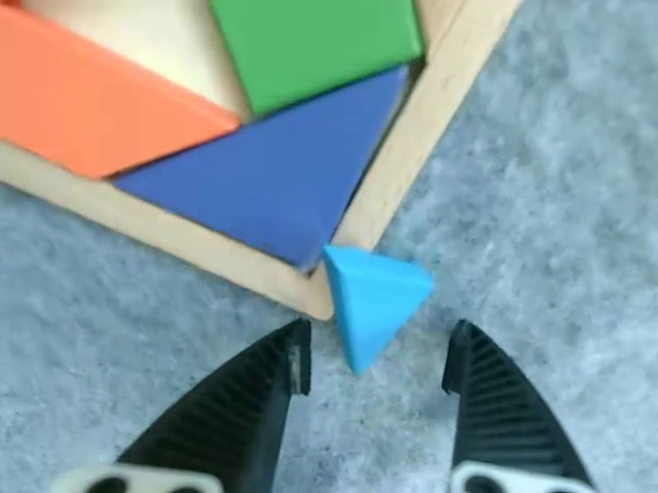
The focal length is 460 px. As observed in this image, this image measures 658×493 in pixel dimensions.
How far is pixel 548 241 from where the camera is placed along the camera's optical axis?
0.365 ft

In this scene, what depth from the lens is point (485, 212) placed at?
0.357 ft

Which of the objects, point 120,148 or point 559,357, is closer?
point 120,148

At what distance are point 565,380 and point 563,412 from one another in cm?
1.2

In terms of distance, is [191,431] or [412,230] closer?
[191,431]

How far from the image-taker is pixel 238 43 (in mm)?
87

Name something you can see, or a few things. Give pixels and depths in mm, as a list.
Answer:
- dark blue triangle (279,180): 99 mm

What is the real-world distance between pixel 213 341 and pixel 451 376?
0.207ft

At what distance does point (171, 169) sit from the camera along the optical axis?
0.322ft

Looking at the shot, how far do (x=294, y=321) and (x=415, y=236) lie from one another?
0.038 m

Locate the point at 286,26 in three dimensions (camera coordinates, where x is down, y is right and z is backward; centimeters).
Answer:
(-4.0, -1.0, -8.5)

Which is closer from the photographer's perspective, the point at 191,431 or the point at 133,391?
the point at 191,431

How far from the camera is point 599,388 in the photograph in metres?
0.130

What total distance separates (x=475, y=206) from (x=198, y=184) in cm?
6.3

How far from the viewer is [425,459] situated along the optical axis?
0.470 ft

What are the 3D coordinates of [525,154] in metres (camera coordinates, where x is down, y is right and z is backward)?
(-0.020, 0.041, -0.103)

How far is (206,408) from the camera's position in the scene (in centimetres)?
9.0

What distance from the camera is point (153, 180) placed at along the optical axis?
9.9 cm
